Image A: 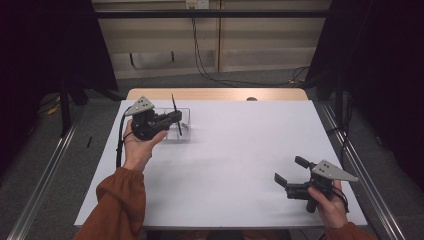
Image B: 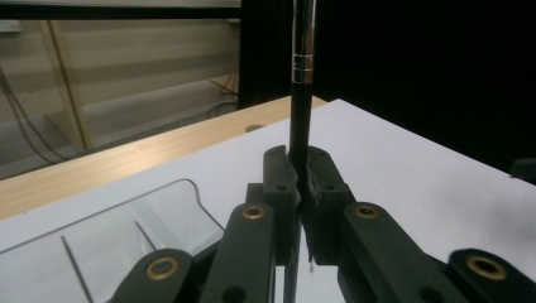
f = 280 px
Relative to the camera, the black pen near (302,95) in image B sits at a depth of 3.3 inches.
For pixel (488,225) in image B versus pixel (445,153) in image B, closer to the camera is pixel (488,225) in image B.
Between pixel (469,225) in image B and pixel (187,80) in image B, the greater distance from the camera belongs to pixel (187,80) in image B.
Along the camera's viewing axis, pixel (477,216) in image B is 14.9 inches out.
